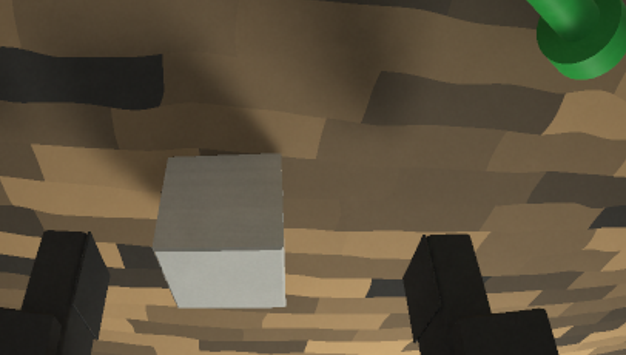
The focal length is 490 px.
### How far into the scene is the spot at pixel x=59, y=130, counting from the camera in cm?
12.2 centimetres.

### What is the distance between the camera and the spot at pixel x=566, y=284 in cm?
21.7 centimetres.

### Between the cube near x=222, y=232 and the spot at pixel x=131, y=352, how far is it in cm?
17.1 centimetres.

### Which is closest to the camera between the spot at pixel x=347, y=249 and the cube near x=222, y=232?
The cube near x=222, y=232.

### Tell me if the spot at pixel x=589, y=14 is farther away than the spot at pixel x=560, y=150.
No.

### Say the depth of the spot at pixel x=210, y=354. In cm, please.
24.6 centimetres.

